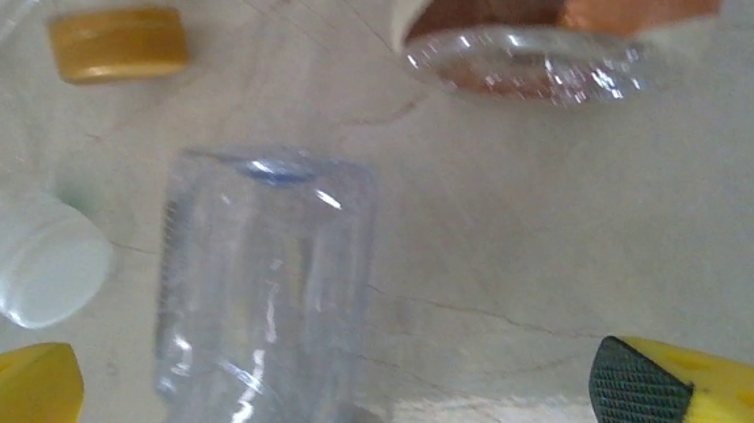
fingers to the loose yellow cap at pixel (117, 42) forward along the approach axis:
92 millimeters
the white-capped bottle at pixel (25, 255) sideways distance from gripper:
Left by 101 millimeters
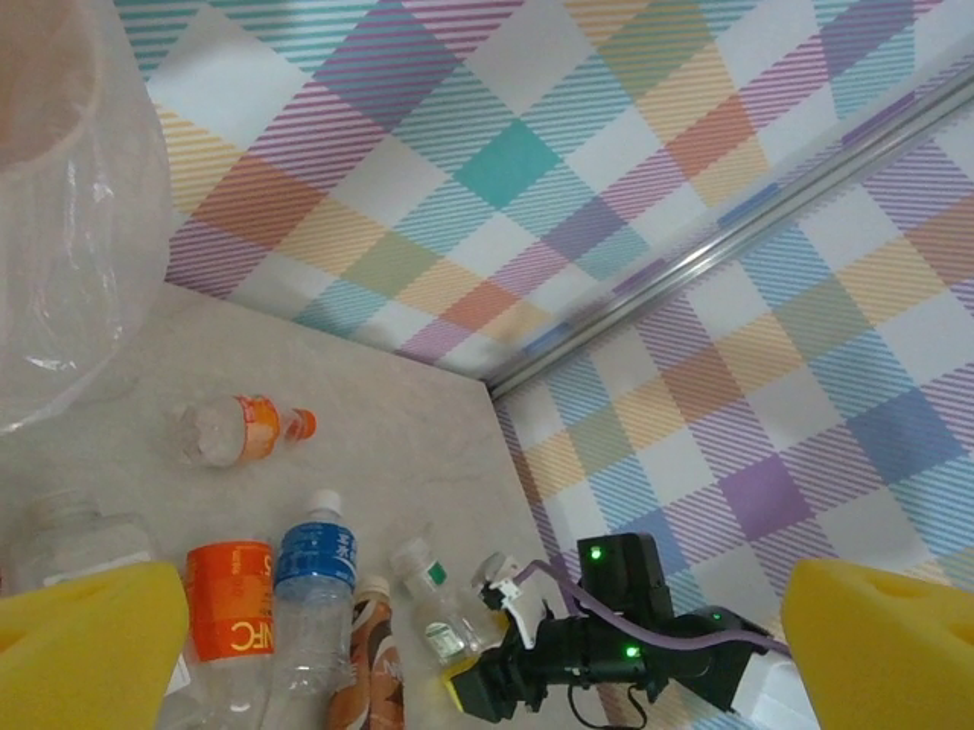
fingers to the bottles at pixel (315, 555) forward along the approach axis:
293 millimeters
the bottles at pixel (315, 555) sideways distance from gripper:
Left by 130 millimeters
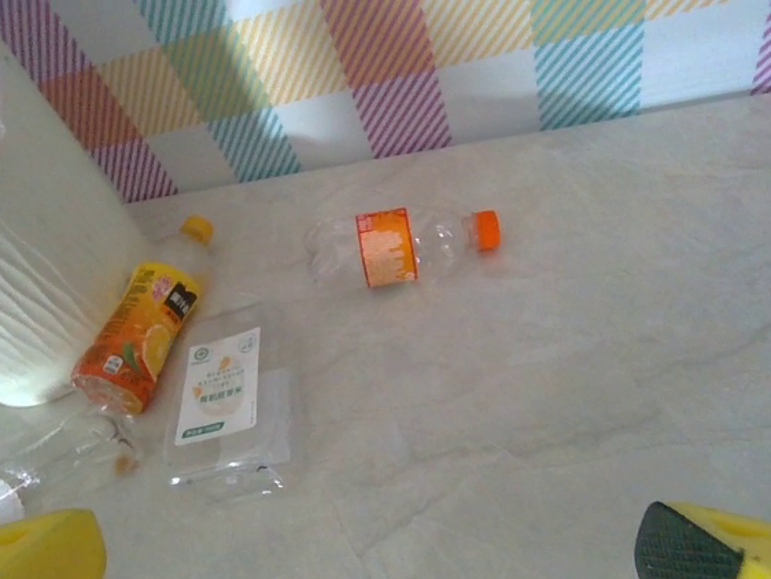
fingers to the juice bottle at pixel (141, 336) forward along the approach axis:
330 millimeters
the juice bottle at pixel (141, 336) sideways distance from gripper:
Left by 186 millimeters
